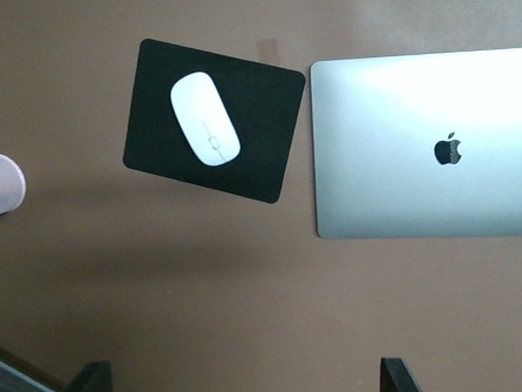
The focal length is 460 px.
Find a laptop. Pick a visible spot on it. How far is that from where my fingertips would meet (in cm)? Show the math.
Where the fingertips would meet: pixel (248, 369), depth: about 16.4 cm
Laptop: pixel (462, 142), depth: about 51.5 cm
Forward = object depth - fingertip depth = 51.5 - 16.4 = 35.1 cm
Right of the fingertips: about 22.1 cm
Down from the fingertips: about -12.5 cm
Distance = sqrt(forward^2 + right^2 + down^2) = sqrt(35.1^2 + 22.1^2 + (-12.5)^2) = 43.3 cm
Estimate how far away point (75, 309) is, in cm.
63.8
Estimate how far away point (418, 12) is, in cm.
50.1
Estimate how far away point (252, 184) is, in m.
0.566
